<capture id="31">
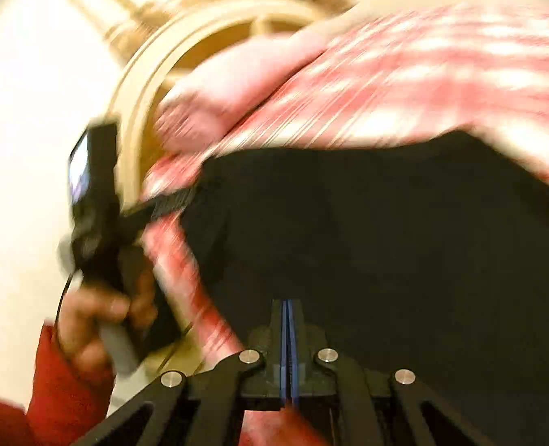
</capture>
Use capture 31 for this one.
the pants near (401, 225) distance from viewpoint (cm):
14
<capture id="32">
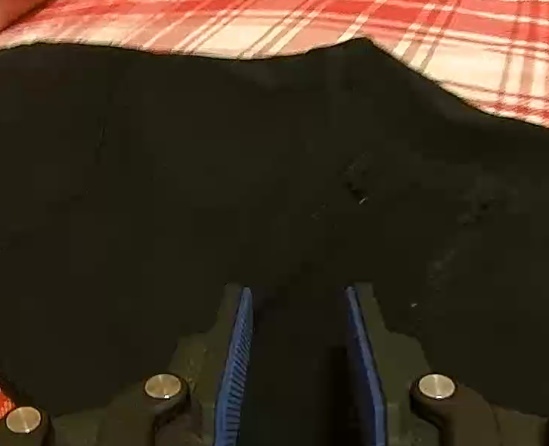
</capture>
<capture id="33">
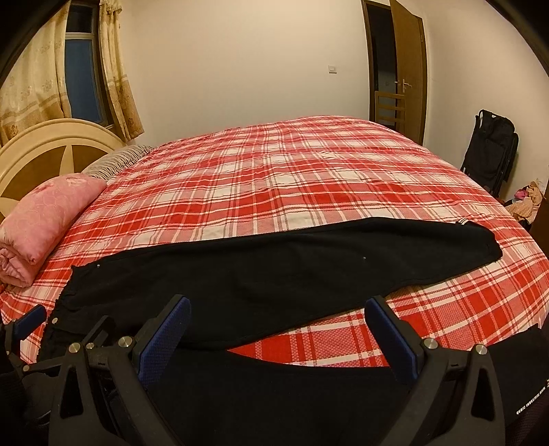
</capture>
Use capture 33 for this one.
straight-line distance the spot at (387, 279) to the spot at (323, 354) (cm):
14
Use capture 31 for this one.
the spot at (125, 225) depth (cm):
15
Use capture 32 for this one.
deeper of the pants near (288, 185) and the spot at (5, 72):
spot at (5, 72)
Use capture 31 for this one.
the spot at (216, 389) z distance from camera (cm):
6
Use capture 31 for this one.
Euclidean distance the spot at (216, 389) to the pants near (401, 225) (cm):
14
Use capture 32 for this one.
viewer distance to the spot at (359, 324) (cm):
10
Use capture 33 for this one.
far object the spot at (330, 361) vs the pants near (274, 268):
pants near (274, 268)
